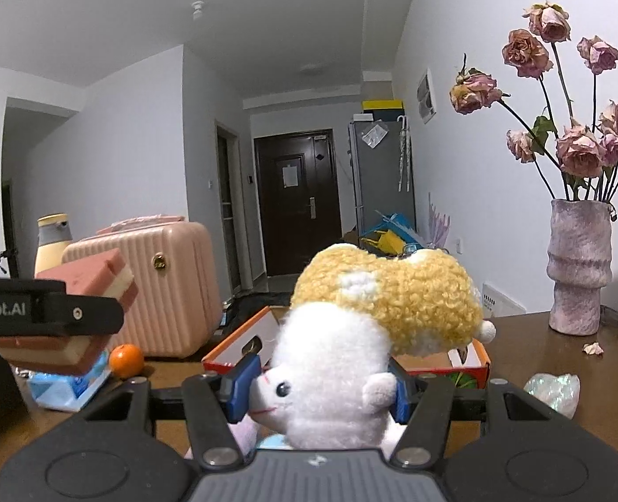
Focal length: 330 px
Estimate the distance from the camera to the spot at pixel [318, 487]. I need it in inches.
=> 1.8 in
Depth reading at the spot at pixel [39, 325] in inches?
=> 3.2 in
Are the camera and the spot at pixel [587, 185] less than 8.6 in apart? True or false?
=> false
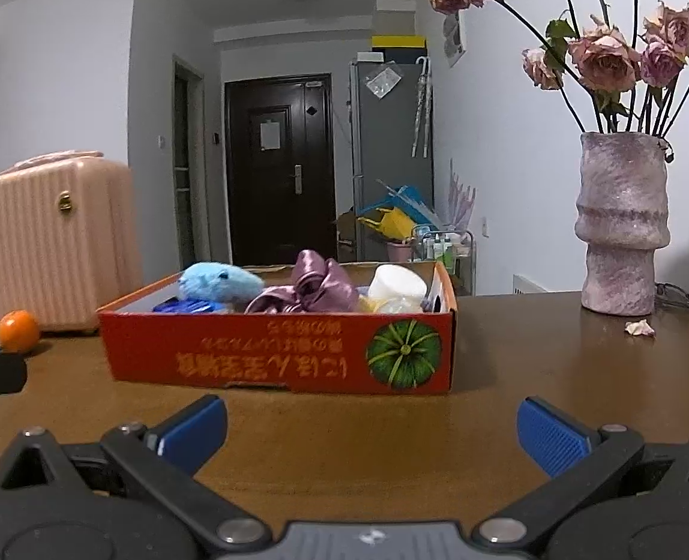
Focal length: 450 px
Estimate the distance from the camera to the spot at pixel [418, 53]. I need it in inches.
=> 113.5 in
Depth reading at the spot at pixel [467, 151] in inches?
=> 82.1 in
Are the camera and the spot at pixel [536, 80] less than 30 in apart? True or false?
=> true
